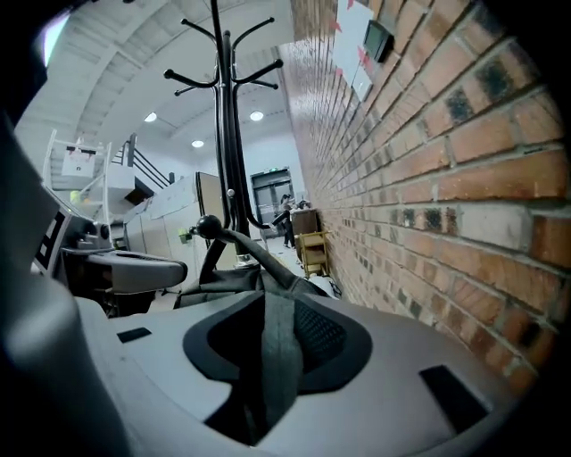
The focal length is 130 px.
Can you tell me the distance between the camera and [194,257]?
1.626 m

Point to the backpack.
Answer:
(234, 278)

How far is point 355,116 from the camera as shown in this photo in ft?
1.263

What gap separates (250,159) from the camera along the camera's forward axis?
514.6 centimetres

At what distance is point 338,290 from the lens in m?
1.149

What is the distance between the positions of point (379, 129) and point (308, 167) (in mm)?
2283

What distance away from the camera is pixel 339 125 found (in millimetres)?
556

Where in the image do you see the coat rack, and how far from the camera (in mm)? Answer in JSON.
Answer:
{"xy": [227, 135], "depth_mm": 207}

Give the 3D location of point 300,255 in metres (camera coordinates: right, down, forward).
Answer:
(0.284, 0.460, 2.179)

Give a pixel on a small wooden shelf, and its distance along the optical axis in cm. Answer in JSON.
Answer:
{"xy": [312, 250], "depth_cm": 185.1}

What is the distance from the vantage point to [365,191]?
48.8 cm

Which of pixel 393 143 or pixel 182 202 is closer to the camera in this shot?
pixel 393 143

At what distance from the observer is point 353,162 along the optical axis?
532 mm

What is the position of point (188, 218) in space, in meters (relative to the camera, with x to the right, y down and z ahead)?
(-1.248, -0.127, 1.572)

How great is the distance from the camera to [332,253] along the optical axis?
1437mm

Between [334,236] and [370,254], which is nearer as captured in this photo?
[370,254]

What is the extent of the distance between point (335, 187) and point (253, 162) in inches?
200.32

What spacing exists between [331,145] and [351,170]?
323 mm

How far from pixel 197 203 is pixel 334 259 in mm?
1741

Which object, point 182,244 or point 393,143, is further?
point 182,244
